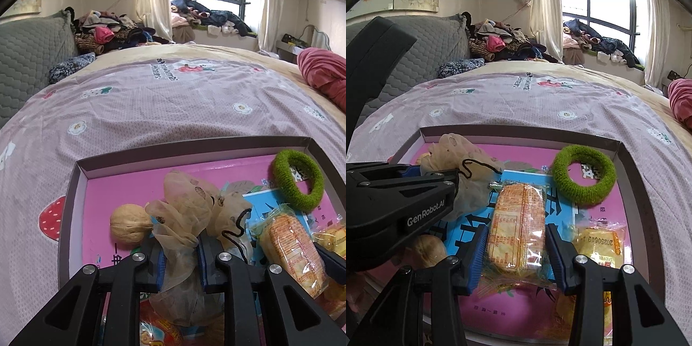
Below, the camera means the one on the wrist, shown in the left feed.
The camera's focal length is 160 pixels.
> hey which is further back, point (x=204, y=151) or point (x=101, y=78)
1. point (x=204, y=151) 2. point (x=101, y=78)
2
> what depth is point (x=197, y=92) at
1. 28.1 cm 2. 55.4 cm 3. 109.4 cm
1
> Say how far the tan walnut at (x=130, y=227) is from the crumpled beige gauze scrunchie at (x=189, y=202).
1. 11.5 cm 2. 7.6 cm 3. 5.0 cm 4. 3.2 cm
3
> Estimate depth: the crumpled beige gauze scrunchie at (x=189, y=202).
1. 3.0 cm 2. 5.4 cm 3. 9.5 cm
3
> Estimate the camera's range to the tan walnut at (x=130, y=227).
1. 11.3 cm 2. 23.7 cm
1
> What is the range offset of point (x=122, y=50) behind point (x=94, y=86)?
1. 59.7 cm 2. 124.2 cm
1
